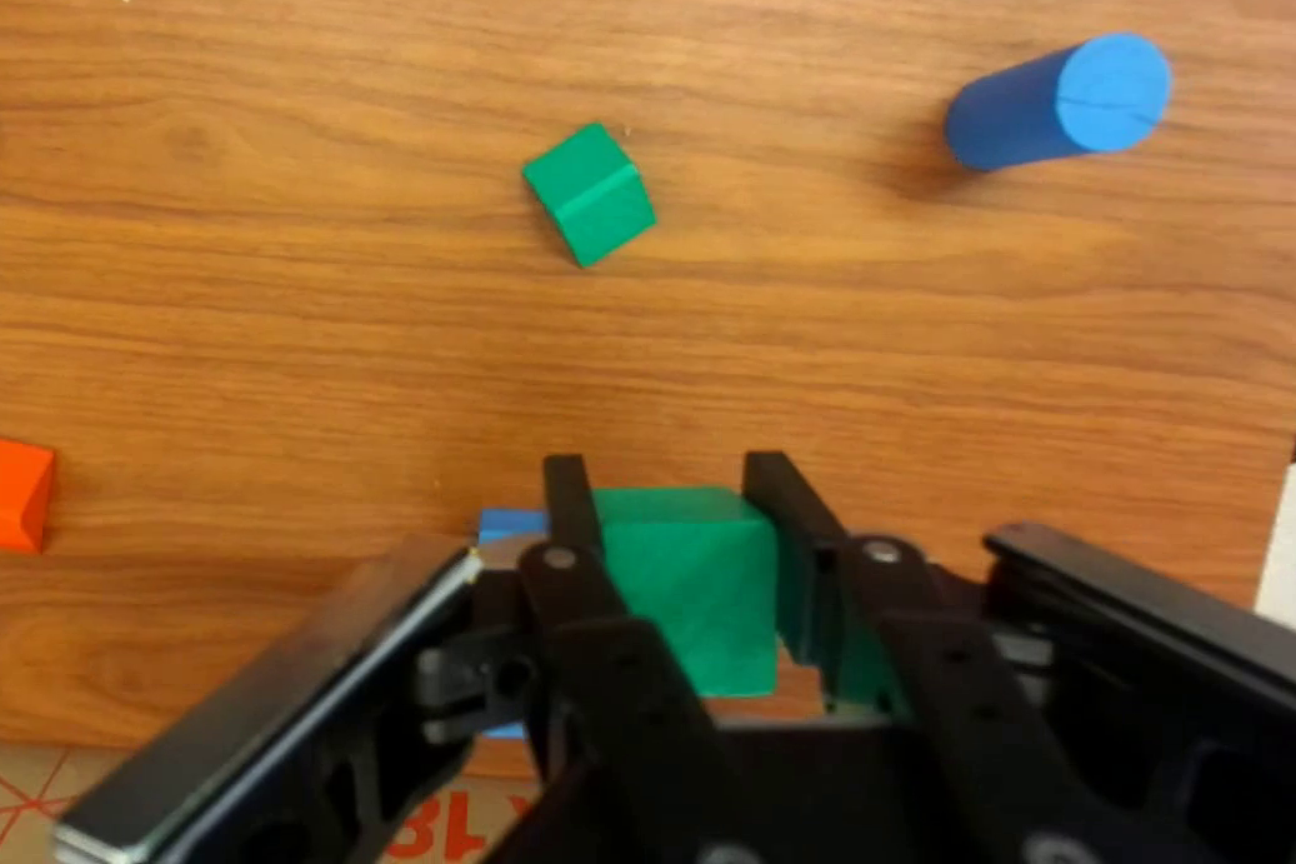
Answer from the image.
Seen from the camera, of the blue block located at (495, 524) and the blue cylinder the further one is the blue block.
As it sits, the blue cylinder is 6.2 centimeters tall.
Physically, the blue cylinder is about 6.3 centimeters in length.
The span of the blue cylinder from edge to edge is 2.7 centimeters.
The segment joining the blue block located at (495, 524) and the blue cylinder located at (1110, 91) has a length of 22.0 centimeters.
